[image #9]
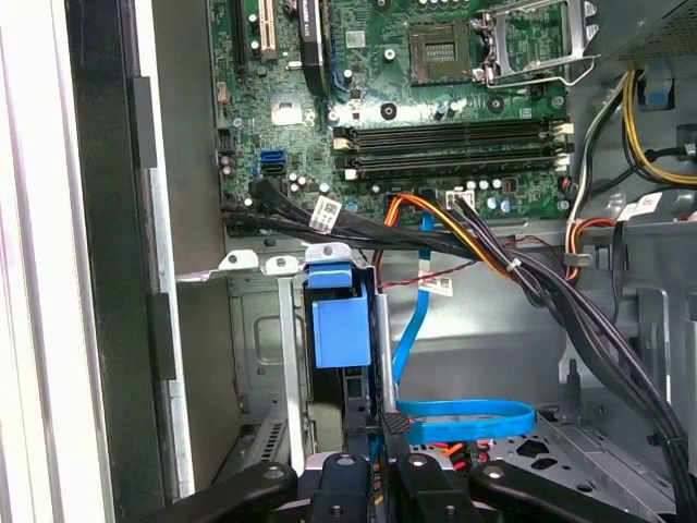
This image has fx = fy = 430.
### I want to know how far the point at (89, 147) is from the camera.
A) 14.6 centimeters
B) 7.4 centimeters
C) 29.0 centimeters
A)

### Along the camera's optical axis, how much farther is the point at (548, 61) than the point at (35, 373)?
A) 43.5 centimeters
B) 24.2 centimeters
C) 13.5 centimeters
C)

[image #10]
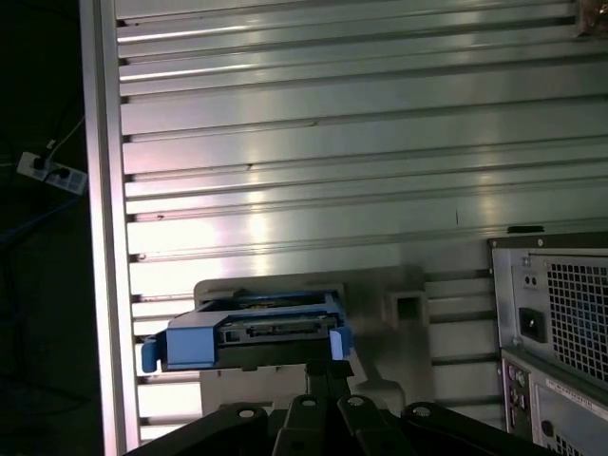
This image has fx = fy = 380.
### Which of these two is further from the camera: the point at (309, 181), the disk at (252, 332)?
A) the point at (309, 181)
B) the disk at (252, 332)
A)

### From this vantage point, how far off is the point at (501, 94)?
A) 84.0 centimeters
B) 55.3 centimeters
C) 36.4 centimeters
C)

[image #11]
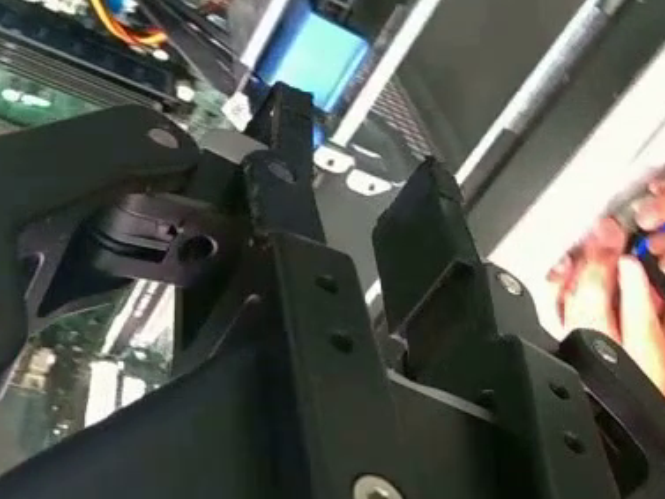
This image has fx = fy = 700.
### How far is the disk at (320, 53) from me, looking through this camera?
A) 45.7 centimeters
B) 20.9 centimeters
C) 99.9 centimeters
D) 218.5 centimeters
B)

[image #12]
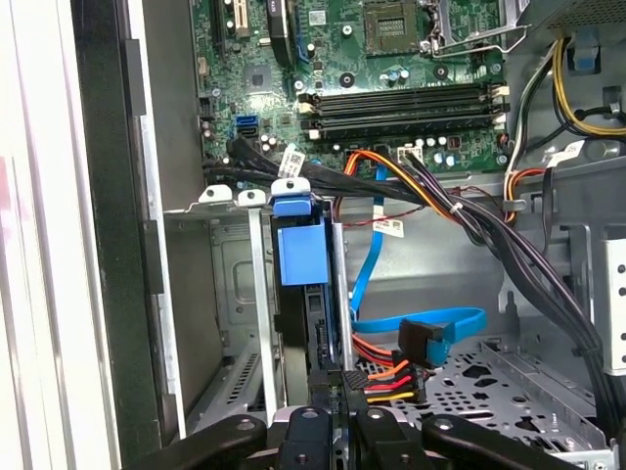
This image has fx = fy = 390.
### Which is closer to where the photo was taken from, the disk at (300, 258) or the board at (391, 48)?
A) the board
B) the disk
B)

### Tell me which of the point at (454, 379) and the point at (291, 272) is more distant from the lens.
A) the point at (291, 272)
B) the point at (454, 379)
B)

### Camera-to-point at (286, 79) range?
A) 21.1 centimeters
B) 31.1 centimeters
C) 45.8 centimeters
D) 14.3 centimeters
B)

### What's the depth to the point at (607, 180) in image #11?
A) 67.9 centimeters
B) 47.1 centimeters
B)

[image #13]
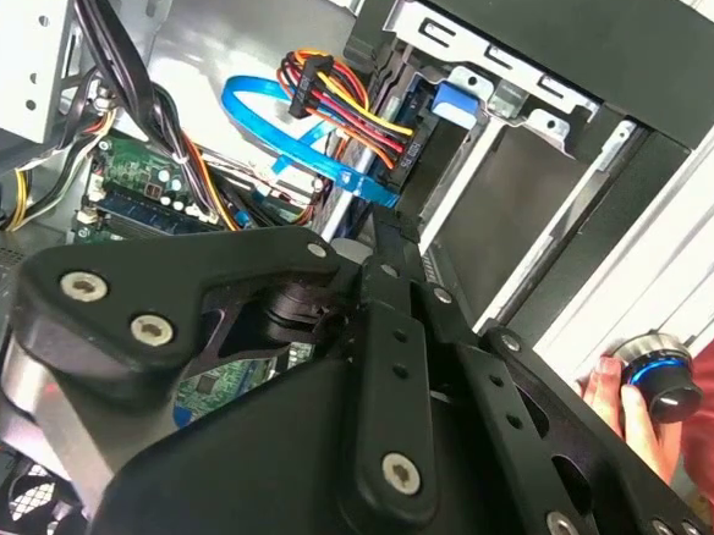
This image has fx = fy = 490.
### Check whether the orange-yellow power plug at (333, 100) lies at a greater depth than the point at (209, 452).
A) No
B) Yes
B)

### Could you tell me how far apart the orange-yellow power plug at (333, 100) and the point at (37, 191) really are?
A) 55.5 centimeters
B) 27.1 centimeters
B)

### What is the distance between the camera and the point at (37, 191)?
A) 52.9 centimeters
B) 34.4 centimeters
B)

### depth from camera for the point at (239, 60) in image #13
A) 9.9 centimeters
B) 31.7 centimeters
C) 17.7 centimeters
B)

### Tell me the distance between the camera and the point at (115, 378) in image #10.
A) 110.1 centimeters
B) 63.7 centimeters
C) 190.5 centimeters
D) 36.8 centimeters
D)

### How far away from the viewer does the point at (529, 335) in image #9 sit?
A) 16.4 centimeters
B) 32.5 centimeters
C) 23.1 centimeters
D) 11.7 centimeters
B)

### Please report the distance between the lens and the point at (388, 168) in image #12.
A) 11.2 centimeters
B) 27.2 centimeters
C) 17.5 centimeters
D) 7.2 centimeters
B)

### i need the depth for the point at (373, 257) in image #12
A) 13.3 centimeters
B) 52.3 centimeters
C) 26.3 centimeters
C)

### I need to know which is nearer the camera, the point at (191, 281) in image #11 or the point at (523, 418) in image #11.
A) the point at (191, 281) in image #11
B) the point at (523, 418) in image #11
B)

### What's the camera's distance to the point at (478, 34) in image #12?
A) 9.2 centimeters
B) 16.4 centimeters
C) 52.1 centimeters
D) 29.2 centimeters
D)

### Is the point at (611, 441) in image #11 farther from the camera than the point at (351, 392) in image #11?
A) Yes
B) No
A)

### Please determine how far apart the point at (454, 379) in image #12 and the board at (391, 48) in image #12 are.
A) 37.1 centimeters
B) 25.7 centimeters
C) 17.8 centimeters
B)

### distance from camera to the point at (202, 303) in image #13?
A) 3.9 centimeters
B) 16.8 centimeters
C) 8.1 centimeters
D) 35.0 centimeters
C)

